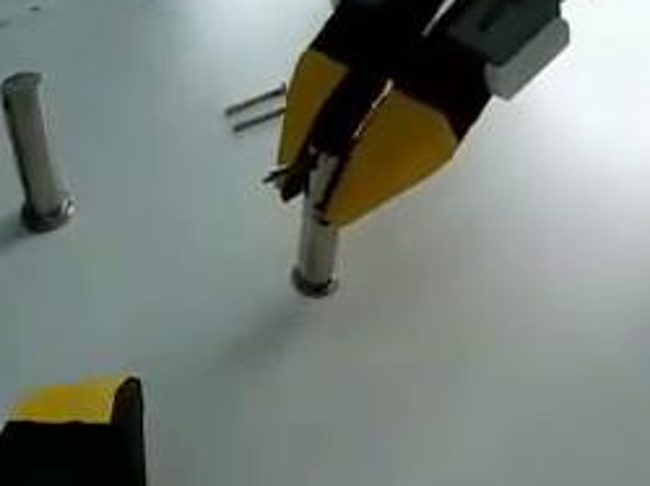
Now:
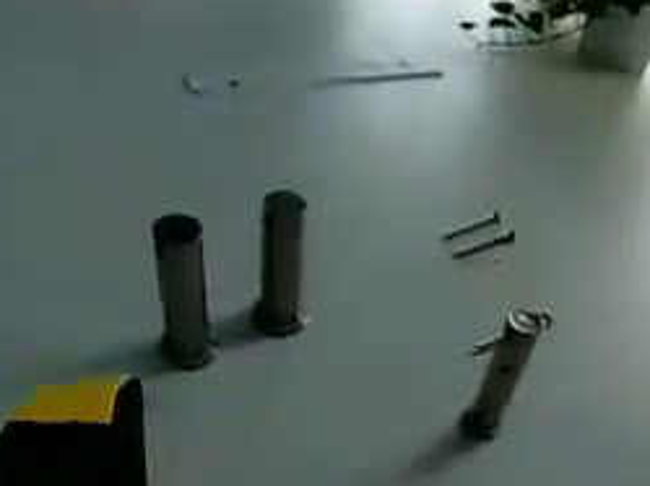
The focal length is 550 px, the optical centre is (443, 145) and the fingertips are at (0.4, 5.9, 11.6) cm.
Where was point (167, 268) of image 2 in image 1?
out of view
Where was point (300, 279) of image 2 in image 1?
[48, 160]
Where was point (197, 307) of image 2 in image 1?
out of view
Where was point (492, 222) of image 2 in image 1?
[279, 92]
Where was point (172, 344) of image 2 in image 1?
out of view
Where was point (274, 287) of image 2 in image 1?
[28, 175]
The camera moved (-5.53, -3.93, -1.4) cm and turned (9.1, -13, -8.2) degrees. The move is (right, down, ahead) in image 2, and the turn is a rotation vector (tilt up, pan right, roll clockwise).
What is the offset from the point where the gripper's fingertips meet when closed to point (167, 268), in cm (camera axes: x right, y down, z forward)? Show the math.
In image 1: out of view, so can't triangulate
Depth ≈ 17.9 cm
Right of the camera ≈ -10.1 cm
Down from the camera ≈ 4.5 cm
From the fingertips = (right, down, depth) - fingertips = (-10.1, 4.5, 17.9) - (0.4, 5.9, 11.6) = (-10.5, -1.4, 6.3) cm
Between the fingers? no
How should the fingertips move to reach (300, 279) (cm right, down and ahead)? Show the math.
In image 1: (48, 160)
Lens distortion: too large to triangulate
Depth ≈ 22.9 cm
Right of the camera ≈ -6.3 cm
Down from the camera ≈ 5.9 cm
From the fingertips = (right, down, depth) - fingertips = (-6.3, 5.9, 22.9) - (0.4, 5.9, 11.6) = (-6.7, 0.0, 11.3) cm
Between the fingers? no
